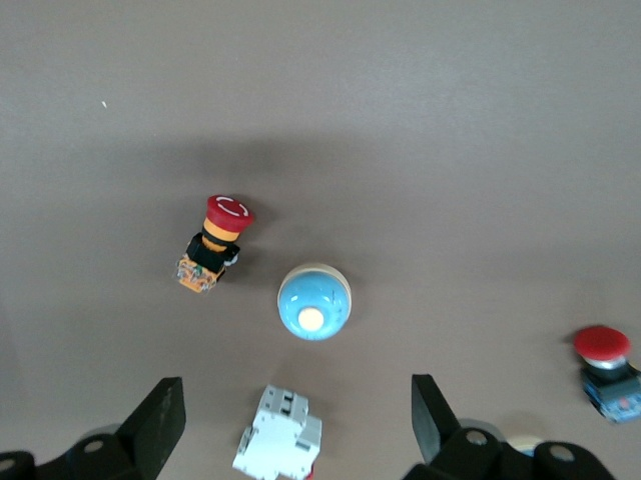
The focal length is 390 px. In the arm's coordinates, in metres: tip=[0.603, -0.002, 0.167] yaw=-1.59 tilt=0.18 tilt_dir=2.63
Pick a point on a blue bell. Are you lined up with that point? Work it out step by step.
Blue bell: pixel (314, 302)
Spot straight below the gripper: (325, 256)
Gap right in the picture ≈ -0.005 m
Gap up in the picture ≈ -0.026 m
Picture right, in the arm's axes = (cos(yaw), sin(yaw)) = (cos(-1.59), sin(-1.59)) = (-0.019, -1.000)
Picture up, in the arm's axes = (-sin(yaw), cos(yaw)) = (1.000, -0.019)
Move = gap right × picture right + gap up × picture up = -0.005 × (-0.019, -1.000) + (-0.026) × (1.000, -0.019) = (-0.026, 0.005) m
New position = tip + move = (0.603, -0.002) + (-0.026, 0.005) = (0.577, 0.003) m
Distance to move = √((-0.026)² + 0.005²) = 0.026 m
Lined up (within 0.02 m)? 0.026 ≥ 0.02, so no
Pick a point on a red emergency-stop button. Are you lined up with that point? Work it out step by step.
Red emergency-stop button: pixel (213, 255)
Spot straight below the gripper: (325, 256)
Gap right in the picture ≈ -0.086 m
Gap up in the picture ≈ 0.008 m
Picture right, in the arm's axes = (cos(yaw), sin(yaw)) = (cos(-1.59), sin(-1.59)) = (-0.019, -1.000)
Picture up, in the arm's axes = (-sin(yaw), cos(yaw)) = (1.000, -0.019)
Move = gap right × picture right + gap up × picture up = -0.086 × (-0.019, -1.000) + 0.008 × (1.000, -0.019) = (0.010, 0.086) m
New position = tip + move = (0.603, -0.002) + (0.010, 0.086) = (0.613, 0.084) m
Distance to move = √(0.010² + 0.086²) = 0.087 m
Lined up (within 0.02 m)? 0.087 ≥ 0.02, so no
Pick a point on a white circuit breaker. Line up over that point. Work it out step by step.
White circuit breaker: pixel (281, 435)
Spot straight below the gripper: (325, 256)
Gap right in the picture ≈ -0.038 m
Gap up in the picture ≈ -0.160 m
Picture right, in the arm's axes = (cos(yaw), sin(yaw)) = (cos(-1.59), sin(-1.59)) = (-0.019, -1.000)
Picture up, in the arm's axes = (-sin(yaw), cos(yaw)) = (1.000, -0.019)
Move = gap right × picture right + gap up × picture up = -0.038 × (-0.019, -1.000) + (-0.160) × (1.000, -0.019) = (-0.159, 0.041) m
New position = tip + move = (0.603, -0.002) + (-0.159, 0.041) = (0.444, 0.039) m
Distance to move = √((-0.159)² + 0.041²) = 0.164 m
Lined up already (within 0.02 m)? 0.164 ≥ 0.02, so no
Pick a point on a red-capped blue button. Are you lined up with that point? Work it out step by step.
Red-capped blue button: pixel (605, 371)
Spot straight below the gripper: (325, 256)
Gap right in the picture ≈ 0.234 m
Gap up in the picture ≈ -0.089 m
Picture right, in the arm's axes = (cos(yaw), sin(yaw)) = (cos(-1.59), sin(-1.59)) = (-0.019, -1.000)
Picture up, in the arm's axes = (-sin(yaw), cos(yaw)) = (1.000, -0.019)
Move = gap right × picture right + gap up × picture up = 0.234 × (-0.019, -1.000) + (-0.089) × (1.000, -0.019) = (-0.093, -0.232) m
New position = tip + move = (0.603, -0.002) + (-0.093, -0.232) = (0.510, -0.234) m
Distance to move = √((-0.093)² + (-0.232)²) = 0.250 m
Lined up (within 0.02 m)? 0.250 ≥ 0.02, so no
